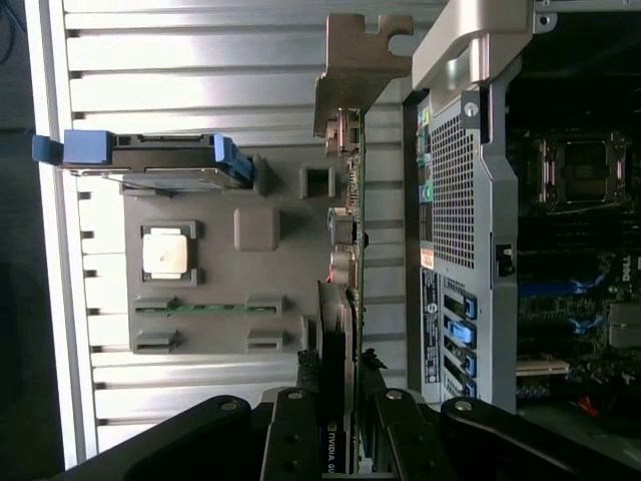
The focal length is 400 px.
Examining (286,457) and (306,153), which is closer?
(286,457)

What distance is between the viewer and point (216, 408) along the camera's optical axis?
9.7cm

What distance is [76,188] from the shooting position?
0.40 meters

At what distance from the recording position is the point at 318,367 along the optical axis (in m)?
0.13

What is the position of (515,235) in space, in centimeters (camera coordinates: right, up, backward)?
(12.1, 0.6, -24.2)

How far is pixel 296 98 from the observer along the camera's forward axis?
15.69 inches

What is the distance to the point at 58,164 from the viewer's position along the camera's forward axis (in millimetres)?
245

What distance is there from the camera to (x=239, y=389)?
1.363ft

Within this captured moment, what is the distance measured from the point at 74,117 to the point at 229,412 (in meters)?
0.41

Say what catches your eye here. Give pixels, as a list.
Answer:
- gpu (346, 251)

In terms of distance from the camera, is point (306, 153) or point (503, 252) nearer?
point (503, 252)

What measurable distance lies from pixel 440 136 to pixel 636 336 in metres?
0.30

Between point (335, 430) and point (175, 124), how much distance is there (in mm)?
358

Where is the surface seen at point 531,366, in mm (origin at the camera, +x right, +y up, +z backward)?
(212, -122, -392)

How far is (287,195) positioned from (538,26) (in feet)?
0.81

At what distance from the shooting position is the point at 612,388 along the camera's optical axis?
0.40 metres

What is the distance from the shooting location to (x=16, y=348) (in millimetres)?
1353

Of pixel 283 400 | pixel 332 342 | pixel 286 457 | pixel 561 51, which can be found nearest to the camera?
pixel 286 457
